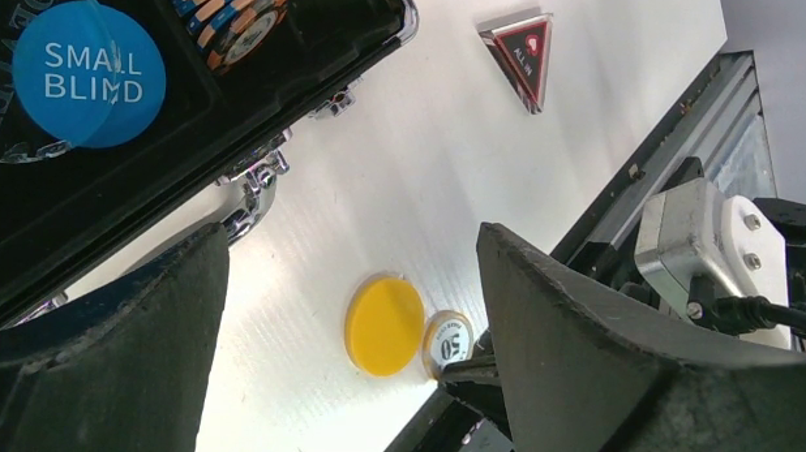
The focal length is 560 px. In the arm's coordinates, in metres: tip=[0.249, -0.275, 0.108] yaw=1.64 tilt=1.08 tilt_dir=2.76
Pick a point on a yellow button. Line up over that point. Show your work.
Yellow button: at (385, 324)
Where the gripper would land: (197, 218)
Error right in the image ≈ 0.098 m
Error up in the image ≈ -0.058 m
Image right, in the arm's axes = (cos(yaw), sin(yaw)) = (cos(1.64), sin(1.64)) = (-0.069, 0.998)
Image up, in the arm's axes = (-sin(yaw), cos(yaw)) = (-0.998, -0.069)
Move = error right × image right + error up × image up = 0.098 × (-0.069, 0.998) + (-0.058) × (-0.998, -0.069) = (0.051, 0.102) m
Target = tip + move = (0.249, -0.275) + (0.051, 0.102) = (0.300, -0.173) m
Length of the move = √(0.051² + 0.102²) = 0.114 m
Lined up before the move (within 0.02 m)? 0.114 ≥ 0.02, so no
